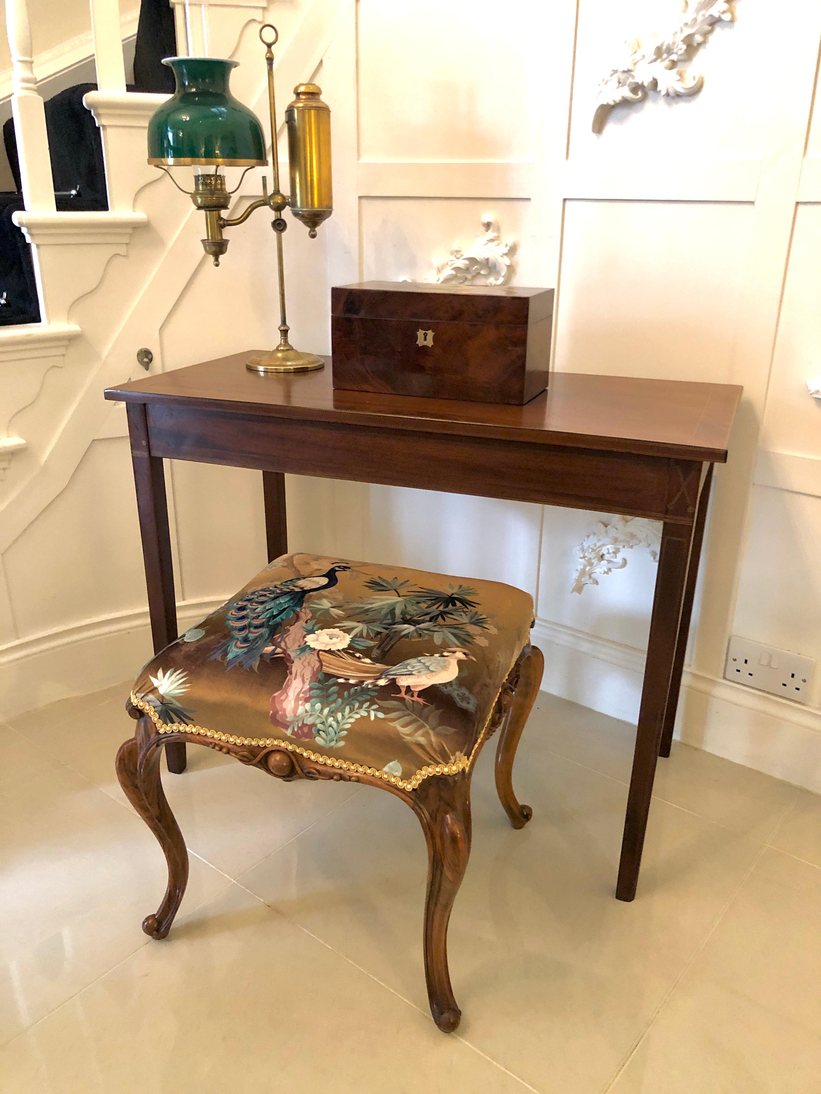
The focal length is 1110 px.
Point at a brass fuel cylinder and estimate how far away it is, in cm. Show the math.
Pixel: (310, 156)
Endpoints: (306, 83), (312, 237)
Size in pixels = √((312 − 306)² + (237 − 83)²) = 154 px
Actual size ≈ 24.4 cm
Distance from the camera = focal length × actual size ÷ size in pixels = 1110 × 24.4 ÷ 154 = 175.9 cm
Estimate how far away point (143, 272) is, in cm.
202.8
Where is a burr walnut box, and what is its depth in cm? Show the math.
Pixel: (442, 340)
Endpoints: (331, 334), (550, 347)
Size in pixels = √((550 − 331)² + (347 − 334)²) = 219 px
Actual size ≈ 32.0 cm
Distance from the camera = focal length × actual size ÷ size in pixels = 1110 × 32.0 ÷ 219 = 162.2 cm
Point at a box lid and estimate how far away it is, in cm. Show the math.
Pixel: (440, 303)
Endpoints: (331, 299), (552, 305)
Size in pixels = √((552 − 331)² + (305 − 299)²) = 221 px
Actual size ≈ 32.1 cm
Distance from the camera = focal length × actual size ÷ size in pixels = 1110 × 32.1 ÷ 221 = 161.2 cm
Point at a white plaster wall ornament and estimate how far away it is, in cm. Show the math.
Pixel: (614, 547)
Endpoints: (570, 590), (655, 521)
Size in pixels = √((655 − 570)² + (590 − 521)²) = 109 px
Actual size ≈ 19.6 cm
Distance from the camera = focal length × actual size ÷ size in pixels = 1110 × 19.6 ÷ 109 = 199.6 cm
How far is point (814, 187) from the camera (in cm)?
164.4
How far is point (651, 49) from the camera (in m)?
1.702
